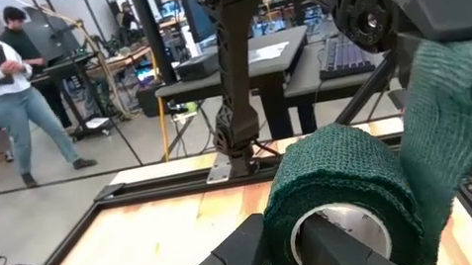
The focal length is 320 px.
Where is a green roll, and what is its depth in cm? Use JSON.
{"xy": [342, 174], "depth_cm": 9.3}
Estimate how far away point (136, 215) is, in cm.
70.3
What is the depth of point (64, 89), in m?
4.022
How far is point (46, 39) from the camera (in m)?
3.746
